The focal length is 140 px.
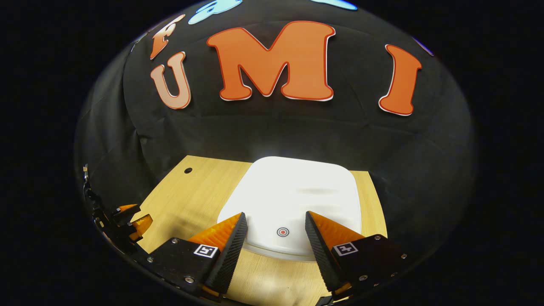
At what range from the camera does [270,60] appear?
237 mm

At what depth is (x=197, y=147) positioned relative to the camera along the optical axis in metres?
0.574

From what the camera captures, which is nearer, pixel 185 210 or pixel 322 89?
pixel 322 89

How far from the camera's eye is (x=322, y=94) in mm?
277

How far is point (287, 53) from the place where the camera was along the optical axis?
21.6 centimetres

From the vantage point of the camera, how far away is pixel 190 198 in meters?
0.470

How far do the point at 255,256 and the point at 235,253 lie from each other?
0.952ft

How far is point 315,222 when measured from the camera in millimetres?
119

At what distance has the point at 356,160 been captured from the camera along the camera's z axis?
1.376 feet

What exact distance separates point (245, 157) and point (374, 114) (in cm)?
49.1

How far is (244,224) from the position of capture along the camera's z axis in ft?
0.440

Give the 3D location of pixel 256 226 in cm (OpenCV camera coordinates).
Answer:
(-2.0, 10.0, 14.9)

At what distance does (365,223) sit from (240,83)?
1.938 feet

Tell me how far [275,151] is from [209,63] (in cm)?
39.6

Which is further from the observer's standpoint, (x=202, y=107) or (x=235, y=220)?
(x=202, y=107)

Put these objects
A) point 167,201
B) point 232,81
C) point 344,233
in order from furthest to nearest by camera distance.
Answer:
point 167,201 → point 232,81 → point 344,233

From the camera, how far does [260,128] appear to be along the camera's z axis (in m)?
0.416

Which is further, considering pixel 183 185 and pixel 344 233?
pixel 183 185

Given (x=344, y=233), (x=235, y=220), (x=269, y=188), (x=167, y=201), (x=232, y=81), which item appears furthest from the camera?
(x=167, y=201)

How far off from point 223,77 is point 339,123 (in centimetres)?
34.6

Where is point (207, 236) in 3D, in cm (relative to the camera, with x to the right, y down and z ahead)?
(-5.6, 7.8, 8.8)

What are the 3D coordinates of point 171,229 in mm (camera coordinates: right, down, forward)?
(-425, 348, 366)

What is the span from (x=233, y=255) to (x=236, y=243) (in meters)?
0.015
